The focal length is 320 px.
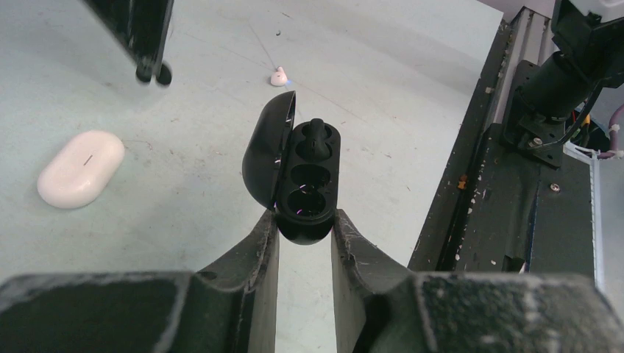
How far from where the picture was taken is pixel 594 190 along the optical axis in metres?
0.343

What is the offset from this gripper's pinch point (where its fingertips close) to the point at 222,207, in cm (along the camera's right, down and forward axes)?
(-7.1, 0.6, 10.4)

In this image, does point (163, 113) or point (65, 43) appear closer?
point (163, 113)

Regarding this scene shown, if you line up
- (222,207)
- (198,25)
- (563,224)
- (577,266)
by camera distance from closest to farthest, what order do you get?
(222,207) → (577,266) → (563,224) → (198,25)

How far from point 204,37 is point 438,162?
0.982ft

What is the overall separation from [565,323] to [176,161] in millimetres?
278

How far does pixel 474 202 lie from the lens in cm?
30.3

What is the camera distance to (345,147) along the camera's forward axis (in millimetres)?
314

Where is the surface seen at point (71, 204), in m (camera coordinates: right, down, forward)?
(-0.170, 0.019, 0.220)

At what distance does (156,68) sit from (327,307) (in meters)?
0.224

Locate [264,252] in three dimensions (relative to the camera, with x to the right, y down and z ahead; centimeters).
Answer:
(-1.5, 2.3, 9.5)

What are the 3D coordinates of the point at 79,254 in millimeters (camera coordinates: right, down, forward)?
(-160, 53, 213)

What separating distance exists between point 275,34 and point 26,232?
320 millimetres

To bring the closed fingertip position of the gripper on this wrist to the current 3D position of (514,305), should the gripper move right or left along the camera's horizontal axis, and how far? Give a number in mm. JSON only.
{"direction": "right", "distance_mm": 24}

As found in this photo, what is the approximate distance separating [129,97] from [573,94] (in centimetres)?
46.6

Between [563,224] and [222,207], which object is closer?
[222,207]

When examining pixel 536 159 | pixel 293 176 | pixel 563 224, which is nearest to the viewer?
pixel 293 176

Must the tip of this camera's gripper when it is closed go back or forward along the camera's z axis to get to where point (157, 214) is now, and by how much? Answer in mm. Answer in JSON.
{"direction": "forward", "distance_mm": 90}

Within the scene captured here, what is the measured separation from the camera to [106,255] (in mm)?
217

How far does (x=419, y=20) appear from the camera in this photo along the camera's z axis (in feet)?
1.607

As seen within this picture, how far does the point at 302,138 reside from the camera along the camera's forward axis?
0.468 feet

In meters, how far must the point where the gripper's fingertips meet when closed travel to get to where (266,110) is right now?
0.051

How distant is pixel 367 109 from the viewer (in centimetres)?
35.2

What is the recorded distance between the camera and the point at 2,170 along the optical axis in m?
0.235

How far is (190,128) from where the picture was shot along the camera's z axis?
11.45 inches

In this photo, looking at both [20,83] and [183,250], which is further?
[20,83]

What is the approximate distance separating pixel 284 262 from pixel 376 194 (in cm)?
10.6
